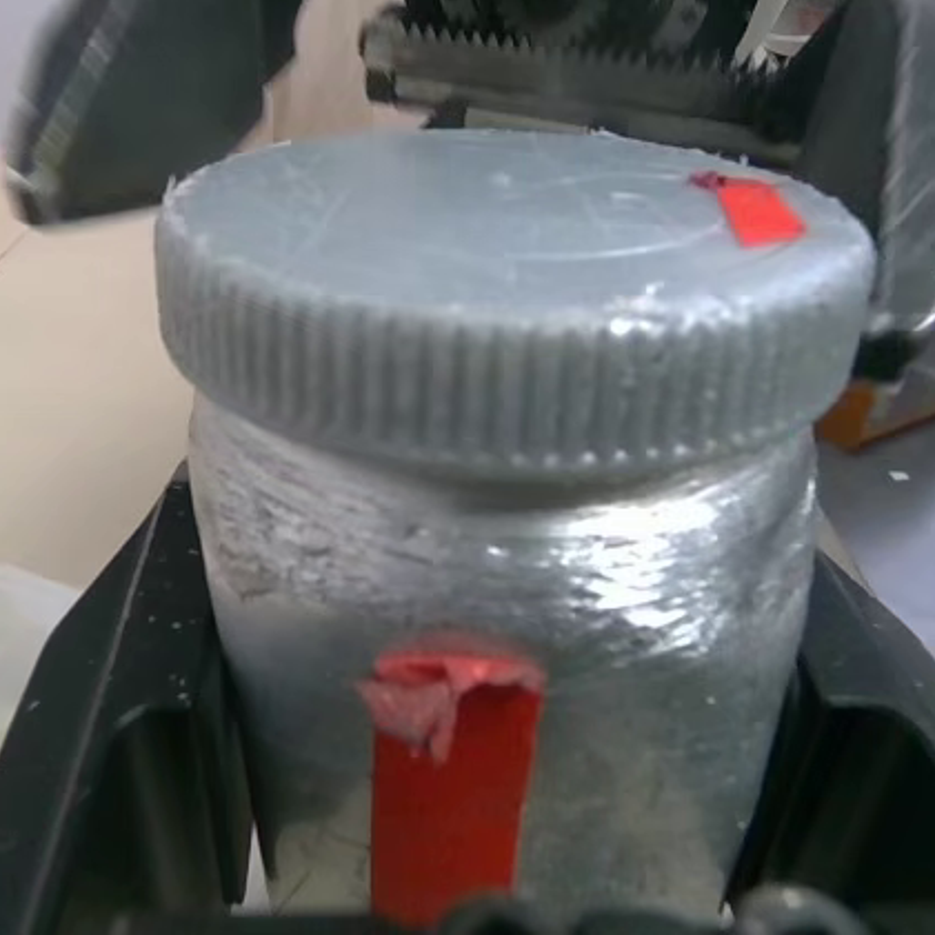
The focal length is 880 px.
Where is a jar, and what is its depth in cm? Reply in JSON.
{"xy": [511, 385], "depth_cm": 5.1}
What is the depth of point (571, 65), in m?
0.119
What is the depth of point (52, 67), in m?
0.077
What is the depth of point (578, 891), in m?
0.062
